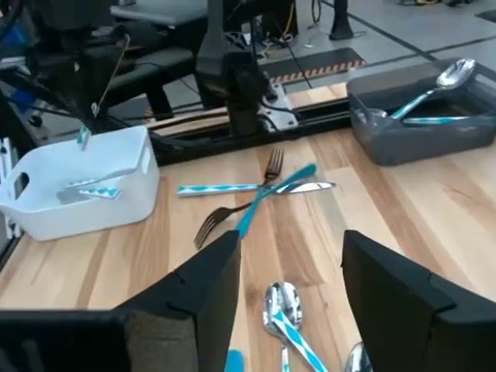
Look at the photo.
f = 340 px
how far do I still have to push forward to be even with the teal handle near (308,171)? Approximately 0.362 m.
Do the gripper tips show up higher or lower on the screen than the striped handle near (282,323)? Higher.
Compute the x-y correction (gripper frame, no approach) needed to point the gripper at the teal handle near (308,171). Right by 0.054 m, down by 0.093 m.
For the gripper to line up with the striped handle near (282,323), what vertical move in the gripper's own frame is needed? Down by 0.168 m.
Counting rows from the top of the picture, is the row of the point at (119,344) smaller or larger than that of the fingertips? Larger.
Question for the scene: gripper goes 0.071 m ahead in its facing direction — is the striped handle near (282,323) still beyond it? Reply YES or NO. YES.
